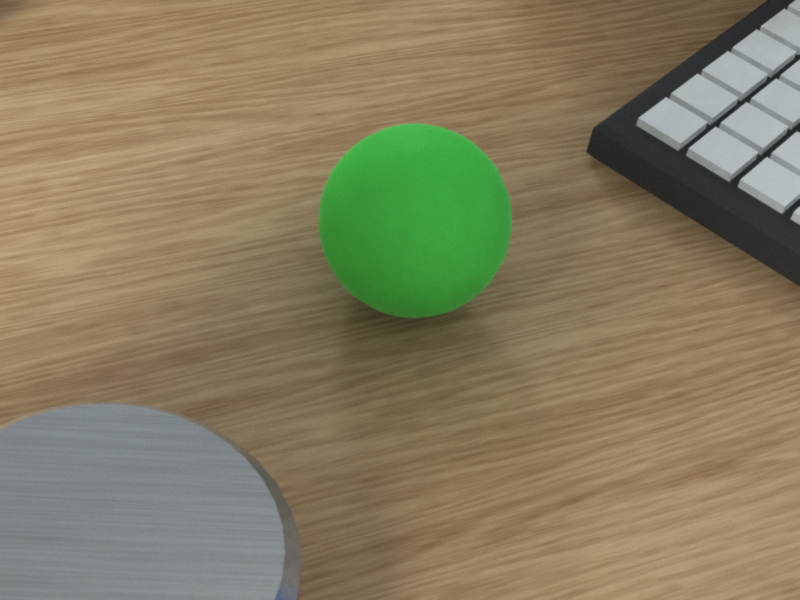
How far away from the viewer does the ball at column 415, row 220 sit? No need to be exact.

~399 mm

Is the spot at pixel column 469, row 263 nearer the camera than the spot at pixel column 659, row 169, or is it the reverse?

the spot at pixel column 469, row 263

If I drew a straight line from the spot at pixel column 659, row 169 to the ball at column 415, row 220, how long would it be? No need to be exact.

~112 mm

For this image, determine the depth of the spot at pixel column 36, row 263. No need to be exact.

~431 mm

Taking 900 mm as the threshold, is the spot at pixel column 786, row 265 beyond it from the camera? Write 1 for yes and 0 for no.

0

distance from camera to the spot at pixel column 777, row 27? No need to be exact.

~533 mm

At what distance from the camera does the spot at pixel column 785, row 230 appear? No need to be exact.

~464 mm

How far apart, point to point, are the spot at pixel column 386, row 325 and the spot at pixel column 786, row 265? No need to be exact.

~124 mm

